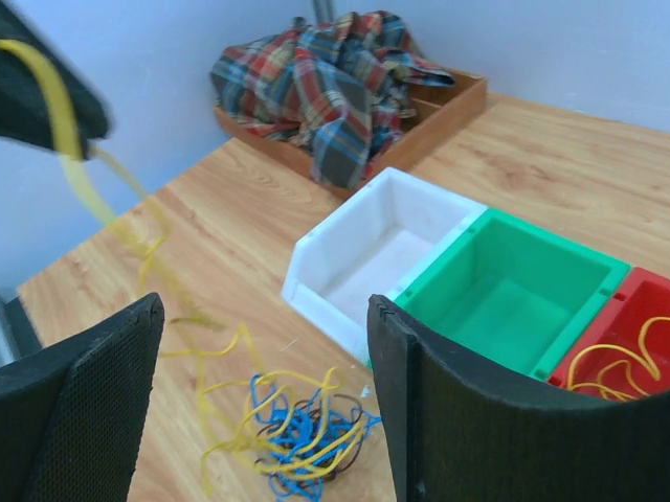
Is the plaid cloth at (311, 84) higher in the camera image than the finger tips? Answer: yes
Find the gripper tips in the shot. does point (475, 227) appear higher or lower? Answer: higher
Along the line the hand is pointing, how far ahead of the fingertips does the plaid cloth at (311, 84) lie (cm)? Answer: 41.6
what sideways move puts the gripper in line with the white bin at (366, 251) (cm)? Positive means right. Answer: 10.1
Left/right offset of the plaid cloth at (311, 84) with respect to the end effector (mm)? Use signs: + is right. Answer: 37
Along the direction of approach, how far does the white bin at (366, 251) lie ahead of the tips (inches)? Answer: 9.9
